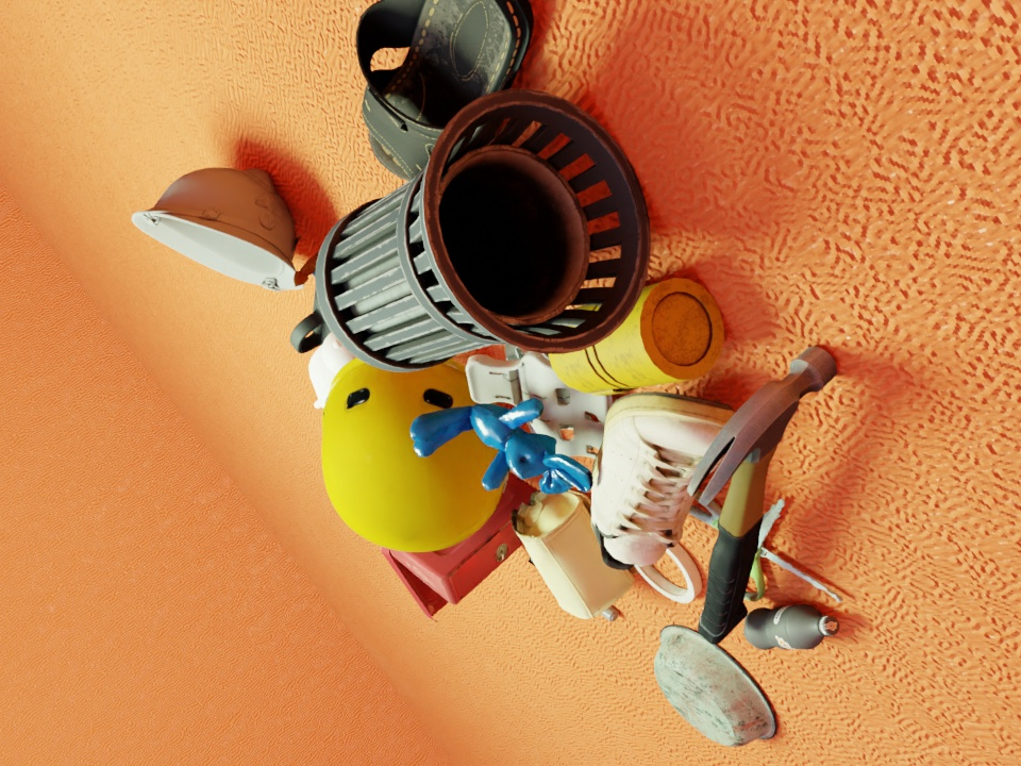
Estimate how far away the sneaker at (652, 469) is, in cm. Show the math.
Edges: (680, 395), (611, 558)
Actual span across the line of sight ≈ 14.0 cm
Apparent span = √((680 - 611)² + (558 - 395)²) = 177 px
Focal length ≈ 980 px
Depth = focal length × actual span / apparent span = 980 × 14.0 / 177 = 77.5 cm
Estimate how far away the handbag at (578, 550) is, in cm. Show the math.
Edges: (534, 493), (608, 610)
Actual span across the line of sight ≈ 14.7 cm
Apparent span = √((608 - 534)² + (610 - 493)²) = 138 px
Depth = focal length × actual span / apparent span = 980 × 14.7 / 138 = 104.4 cm
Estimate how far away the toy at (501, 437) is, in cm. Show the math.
Edges: (409, 429), (591, 484)
Actual span across the line of sight ≈ 16.7 cm
Apparent span = √((591 - 409)² + (484 - 429)²) = 190 px
Depth = focal length × actual span / apparent span = 980 × 16.7 / 190 = 86.1 cm
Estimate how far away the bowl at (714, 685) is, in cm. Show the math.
Edges: (662, 629), (770, 738)
Actual span across the line of sight ≈ 16.3 cm
Apparent span = √((770 - 662)² + (738 - 629)²) = 153 px
Depth = focal length × actual span / apparent span = 980 × 16.3 / 153 = 104.4 cm
